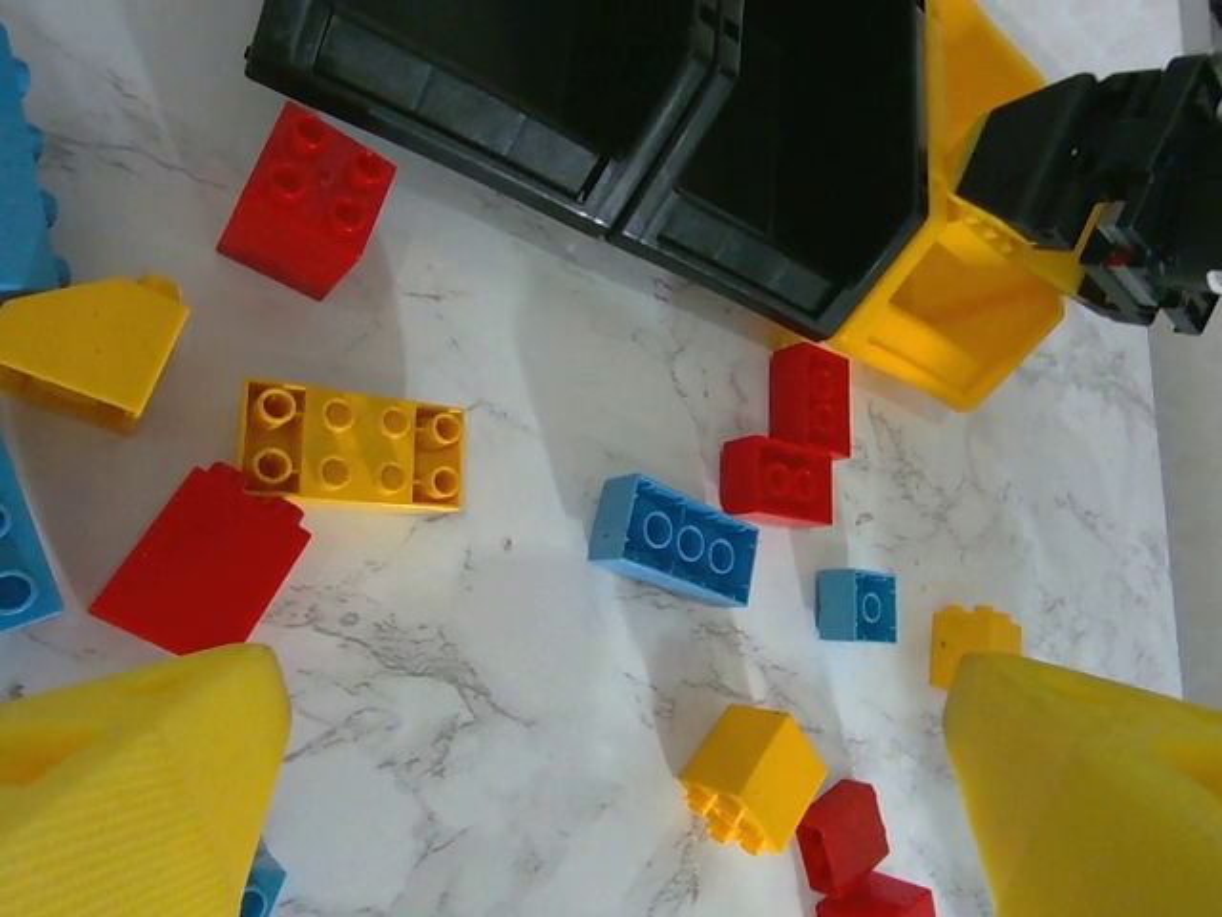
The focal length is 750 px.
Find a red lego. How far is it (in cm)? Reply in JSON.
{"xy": [312, 199], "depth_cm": 19.2}
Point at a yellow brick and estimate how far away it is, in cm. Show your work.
Position in the image: (753, 778)
Edges: (714, 836), (795, 722)
Size in the image = √((795 - 714)² + (836 - 722)²) = 140 px
True size ≈ 5.2 cm
Depth = focal length × true size / size in the image = 750 × 5.2 / 140 = 27.9 cm
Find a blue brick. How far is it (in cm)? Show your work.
Position in the image: (659, 535)
Edges: (661, 587), (690, 496)
Size in the image = √((690 - 661)² + (587 - 496)²) = 96 px
True size ≈ 3.5 cm
Depth = focal length × true size / size in the image = 750 × 3.5 / 96 = 27.3 cm
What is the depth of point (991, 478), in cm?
45.8
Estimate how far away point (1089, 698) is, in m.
0.078
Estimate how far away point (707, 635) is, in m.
0.301
